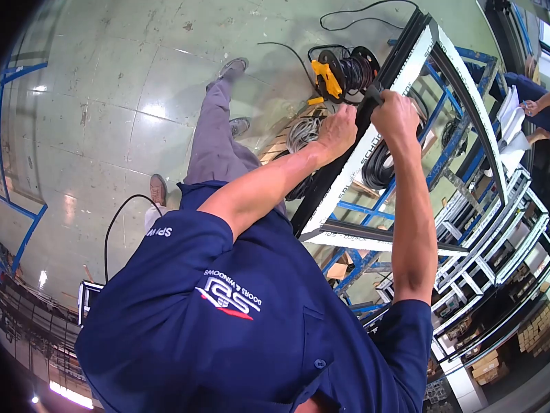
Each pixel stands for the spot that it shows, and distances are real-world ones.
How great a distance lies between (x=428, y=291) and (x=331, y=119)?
378mm

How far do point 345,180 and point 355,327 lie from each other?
36.1 cm

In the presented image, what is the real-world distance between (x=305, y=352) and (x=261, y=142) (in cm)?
125.9

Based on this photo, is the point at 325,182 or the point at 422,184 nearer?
the point at 422,184

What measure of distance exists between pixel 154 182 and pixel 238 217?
3.908ft

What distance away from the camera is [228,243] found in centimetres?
24.2

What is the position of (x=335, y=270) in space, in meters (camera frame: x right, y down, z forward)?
(0.652, 0.701, 2.168)

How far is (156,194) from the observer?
48.19 inches

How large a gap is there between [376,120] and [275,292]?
30.4 cm

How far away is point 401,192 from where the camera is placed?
28.4 centimetres

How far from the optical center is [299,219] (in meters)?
0.589

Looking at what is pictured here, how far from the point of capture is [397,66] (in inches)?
13.37

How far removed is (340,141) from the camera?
0.404 meters

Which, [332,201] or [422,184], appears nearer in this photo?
[422,184]

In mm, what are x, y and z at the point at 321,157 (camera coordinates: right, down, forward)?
(89, -95, 395)

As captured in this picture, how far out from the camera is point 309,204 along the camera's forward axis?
555 millimetres

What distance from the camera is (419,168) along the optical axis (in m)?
0.262

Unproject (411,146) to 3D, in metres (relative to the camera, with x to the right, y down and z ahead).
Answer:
(0.205, -0.091, 0.262)

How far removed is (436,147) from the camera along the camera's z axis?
155.1 cm

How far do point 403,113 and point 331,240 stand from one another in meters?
0.448
